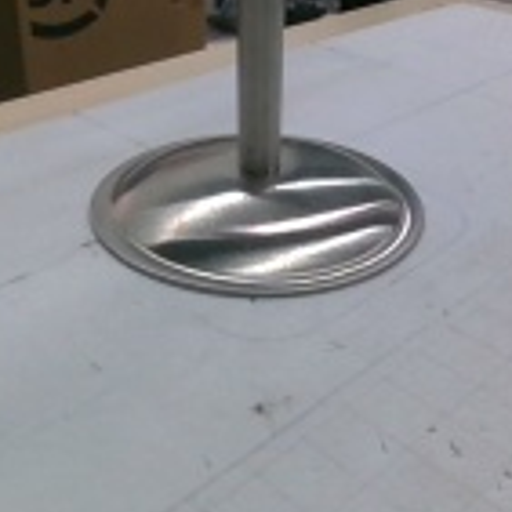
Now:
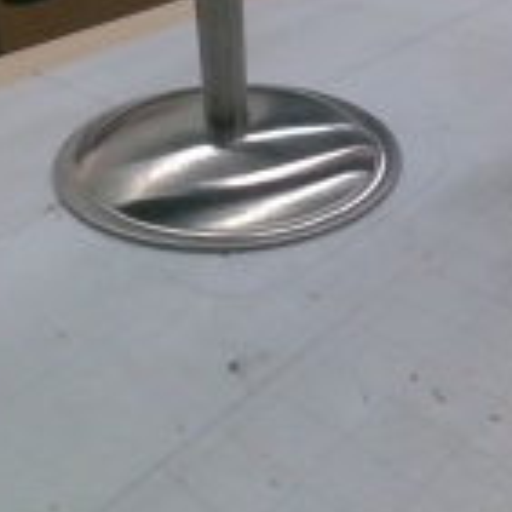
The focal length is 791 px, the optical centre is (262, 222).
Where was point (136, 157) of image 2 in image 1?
[170, 200]
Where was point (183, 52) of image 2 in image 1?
[217, 100]
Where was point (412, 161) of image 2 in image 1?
[434, 219]
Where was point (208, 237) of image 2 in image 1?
[238, 282]
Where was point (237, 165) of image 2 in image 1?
[267, 213]
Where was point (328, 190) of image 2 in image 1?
[353, 243]
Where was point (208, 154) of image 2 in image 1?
[239, 201]
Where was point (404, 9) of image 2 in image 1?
[430, 69]
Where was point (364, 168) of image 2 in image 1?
[389, 223]
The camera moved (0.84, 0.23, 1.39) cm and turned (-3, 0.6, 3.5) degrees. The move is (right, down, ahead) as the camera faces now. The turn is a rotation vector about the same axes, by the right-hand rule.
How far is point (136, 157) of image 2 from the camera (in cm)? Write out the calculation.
In image 1: (170, 200)
Lens distortion: small
Corrected for the turn = (170, 200) rotated by (3, -0.6, -3.5) degrees = (159, 164)
Disparity in x = 159 - 136 = 23 px
Pixels from centre = 159 - 262 = -103 px
Depth = (focal length * move right - pixels from centre * move ahead) / disparity = (791 * 0.84 - (-103) * 1.39) / 23 = (664.44 - (-143.17)) / 23 = 807.61 / 23 = 35.1 cm
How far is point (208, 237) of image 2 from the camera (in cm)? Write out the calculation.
In image 1: (238, 282)
Lens distortion: small
Corrected for the turn = (238, 282) rotated by (3, -0.6, -3.5) degrees = (232, 242)
Disparity in x = 232 - 208 = 24 px
Pixels from centre = 232 - 262 = -30 px
Depth = (focal length * move right - pixels from centre * move ahead) / disparity = (791 * 0.84 - (-30) * 1.39) / 24 = (664.44 - (-41.7)) / 24 = 706.14 / 24 = 29.4 cm
